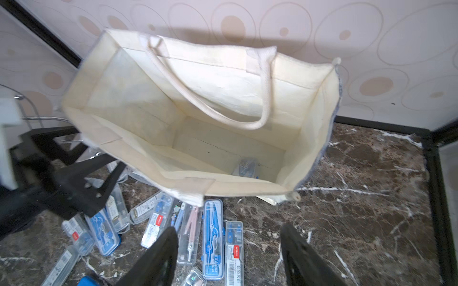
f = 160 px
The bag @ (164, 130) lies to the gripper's left.
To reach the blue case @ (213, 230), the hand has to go left.
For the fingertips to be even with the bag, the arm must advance 347 millimeters.
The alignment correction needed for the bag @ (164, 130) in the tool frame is 180 millimeters left and 84 millimeters down.
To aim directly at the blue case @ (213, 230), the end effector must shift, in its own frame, down.
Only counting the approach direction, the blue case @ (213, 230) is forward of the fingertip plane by 193 millimeters.
